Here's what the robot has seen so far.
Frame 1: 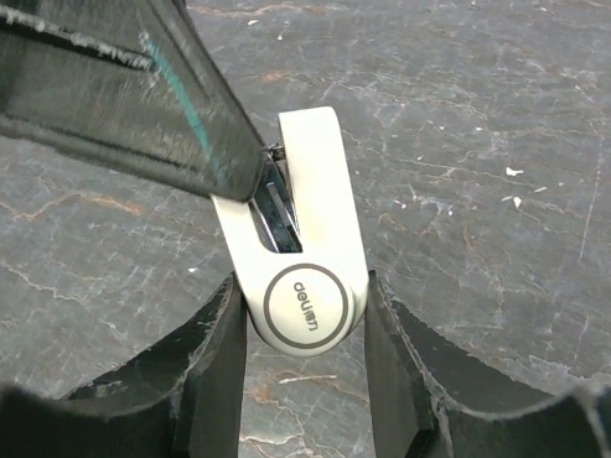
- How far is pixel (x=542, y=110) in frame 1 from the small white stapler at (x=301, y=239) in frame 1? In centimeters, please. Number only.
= 30.9
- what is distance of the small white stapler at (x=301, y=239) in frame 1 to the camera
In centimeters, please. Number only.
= 13.5
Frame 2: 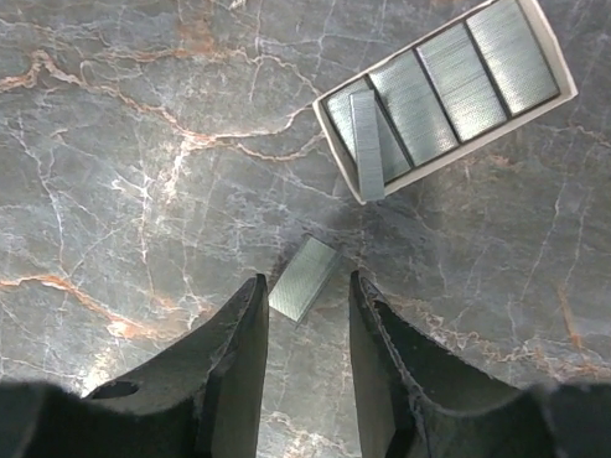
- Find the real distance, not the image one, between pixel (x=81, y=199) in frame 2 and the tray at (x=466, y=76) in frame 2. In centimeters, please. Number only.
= 11.5
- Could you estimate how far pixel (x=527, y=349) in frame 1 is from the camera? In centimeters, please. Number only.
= 28.5
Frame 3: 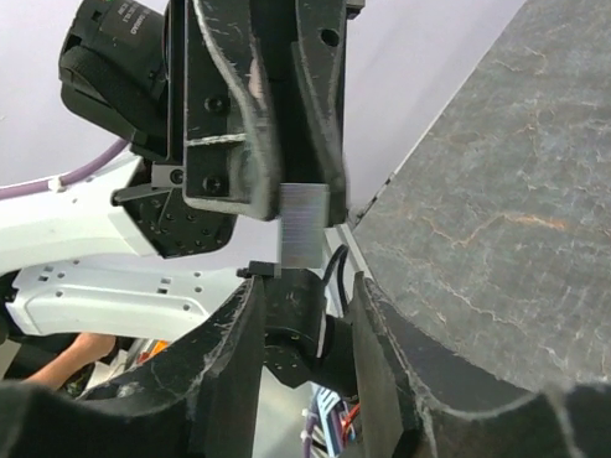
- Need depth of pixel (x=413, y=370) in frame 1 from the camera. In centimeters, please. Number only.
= 8.3
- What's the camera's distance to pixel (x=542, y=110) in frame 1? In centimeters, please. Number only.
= 37.8
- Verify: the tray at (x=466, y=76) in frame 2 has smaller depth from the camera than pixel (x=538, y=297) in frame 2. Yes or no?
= Yes.
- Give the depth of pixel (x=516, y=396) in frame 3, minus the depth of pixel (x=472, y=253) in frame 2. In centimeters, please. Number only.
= -8.1
